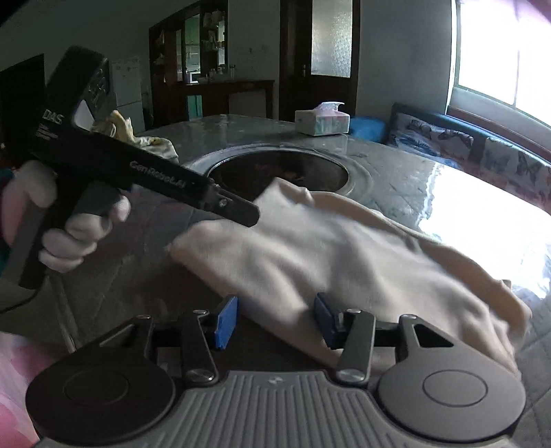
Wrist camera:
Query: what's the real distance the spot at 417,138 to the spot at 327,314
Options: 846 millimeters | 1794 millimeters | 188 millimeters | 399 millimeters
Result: 1794 millimeters
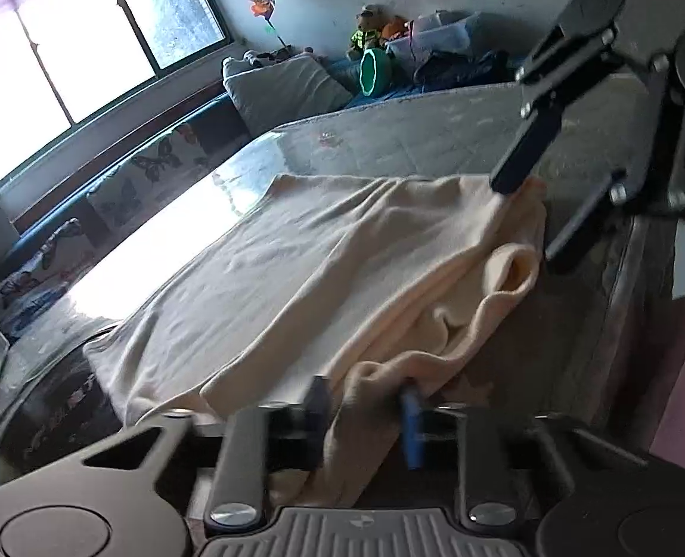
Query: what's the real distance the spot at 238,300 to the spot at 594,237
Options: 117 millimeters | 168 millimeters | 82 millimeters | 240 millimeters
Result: 240 millimeters
